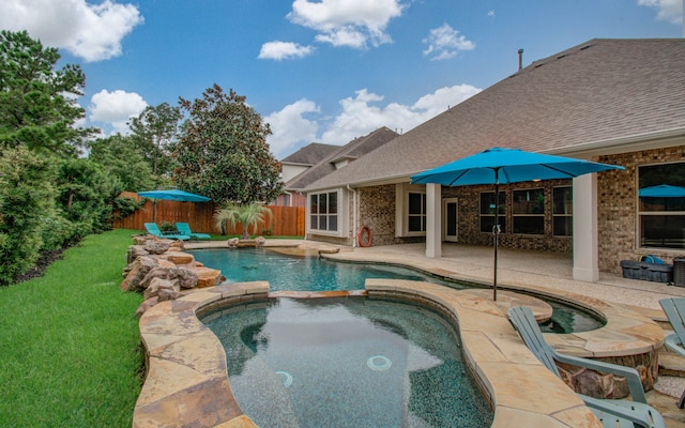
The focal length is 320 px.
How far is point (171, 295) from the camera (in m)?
4.559
